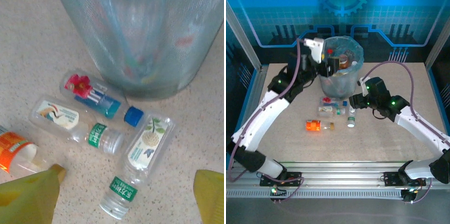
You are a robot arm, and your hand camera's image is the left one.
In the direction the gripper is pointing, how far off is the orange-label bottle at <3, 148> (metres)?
0.172

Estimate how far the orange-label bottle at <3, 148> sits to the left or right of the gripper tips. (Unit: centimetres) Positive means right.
-19.2

